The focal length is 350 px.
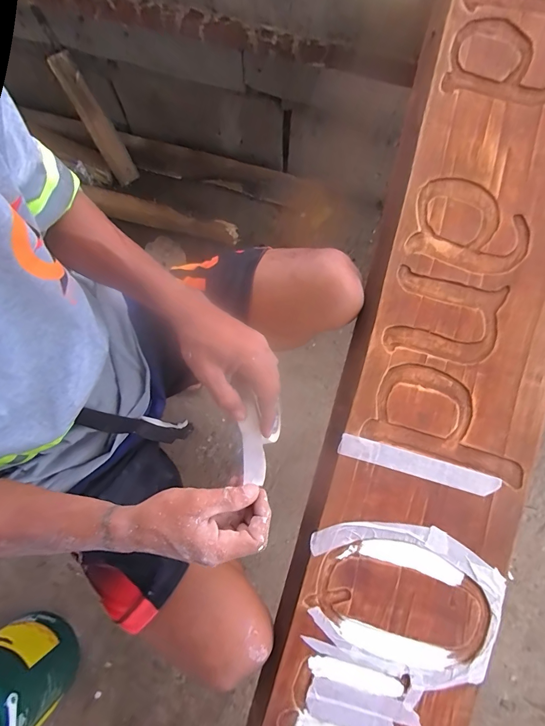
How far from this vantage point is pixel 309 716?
1.316ft

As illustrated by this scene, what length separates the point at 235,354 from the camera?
340 mm

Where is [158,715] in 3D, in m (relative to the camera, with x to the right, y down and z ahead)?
(-0.207, 0.642, 0.645)

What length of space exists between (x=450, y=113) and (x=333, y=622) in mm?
584

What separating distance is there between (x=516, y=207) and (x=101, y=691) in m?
1.007

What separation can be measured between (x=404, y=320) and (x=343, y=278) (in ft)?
0.276

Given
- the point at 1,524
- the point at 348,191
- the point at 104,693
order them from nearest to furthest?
the point at 1,524
the point at 104,693
the point at 348,191

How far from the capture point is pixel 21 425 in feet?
1.224

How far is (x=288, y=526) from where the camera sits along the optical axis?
2.366ft

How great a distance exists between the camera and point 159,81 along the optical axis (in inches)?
30.22

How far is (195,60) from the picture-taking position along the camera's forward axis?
67.4cm

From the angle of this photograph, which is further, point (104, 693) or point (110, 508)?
point (104, 693)

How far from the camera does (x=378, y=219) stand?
35.59 inches

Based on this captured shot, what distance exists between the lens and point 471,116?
389 millimetres

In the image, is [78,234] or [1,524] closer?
[1,524]

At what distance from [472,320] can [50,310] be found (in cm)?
43.4

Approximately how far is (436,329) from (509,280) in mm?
95

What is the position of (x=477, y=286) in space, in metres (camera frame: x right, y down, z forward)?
(0.229, -0.085, 0.395)

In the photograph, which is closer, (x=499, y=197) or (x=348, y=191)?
(x=499, y=197)

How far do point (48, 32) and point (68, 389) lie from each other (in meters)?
0.833

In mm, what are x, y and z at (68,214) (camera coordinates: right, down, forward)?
(-218, -159, 379)

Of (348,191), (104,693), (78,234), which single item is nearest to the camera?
(78,234)

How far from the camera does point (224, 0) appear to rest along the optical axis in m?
0.496
